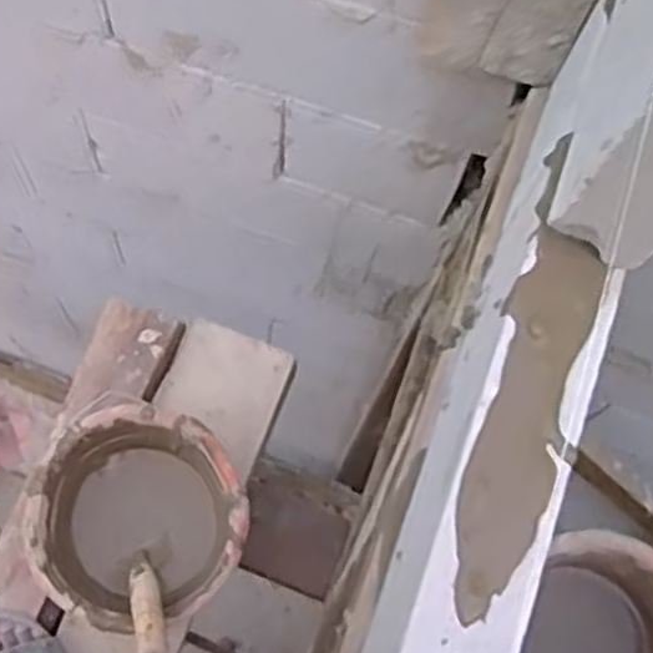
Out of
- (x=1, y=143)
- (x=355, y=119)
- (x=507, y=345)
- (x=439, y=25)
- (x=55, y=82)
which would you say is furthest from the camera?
(x=1, y=143)

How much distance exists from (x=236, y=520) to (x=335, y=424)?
1569 millimetres

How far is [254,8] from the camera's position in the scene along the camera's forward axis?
1.082 m

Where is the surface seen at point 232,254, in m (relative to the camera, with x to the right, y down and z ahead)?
(-0.182, -0.136, 1.727)

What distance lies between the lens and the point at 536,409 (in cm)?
66.2

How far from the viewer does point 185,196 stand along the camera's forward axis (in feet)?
5.126

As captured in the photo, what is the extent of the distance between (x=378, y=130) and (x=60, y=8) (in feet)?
1.466

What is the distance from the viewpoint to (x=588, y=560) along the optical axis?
1.185 meters

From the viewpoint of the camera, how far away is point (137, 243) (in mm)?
1799

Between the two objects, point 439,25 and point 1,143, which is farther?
point 1,143

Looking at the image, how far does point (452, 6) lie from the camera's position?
94.9 centimetres

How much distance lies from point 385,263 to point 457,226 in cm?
19.0

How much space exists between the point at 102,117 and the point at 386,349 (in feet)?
2.634

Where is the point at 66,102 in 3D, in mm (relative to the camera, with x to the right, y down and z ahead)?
(-408, -349, 1400)

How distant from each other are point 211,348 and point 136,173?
0.430 meters

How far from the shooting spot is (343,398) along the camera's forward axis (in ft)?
8.083

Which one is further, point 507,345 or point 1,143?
point 1,143

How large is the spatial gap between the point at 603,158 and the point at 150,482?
0.863 meters

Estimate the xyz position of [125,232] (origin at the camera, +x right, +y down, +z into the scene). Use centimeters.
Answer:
(-40.3, -18.7, 178.3)

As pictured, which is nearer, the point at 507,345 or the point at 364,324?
the point at 507,345

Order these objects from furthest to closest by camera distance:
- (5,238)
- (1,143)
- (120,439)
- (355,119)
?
(5,238), (1,143), (355,119), (120,439)

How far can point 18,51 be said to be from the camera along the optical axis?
130.9 cm

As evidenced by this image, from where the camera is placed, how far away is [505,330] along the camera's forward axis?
2.243 feet
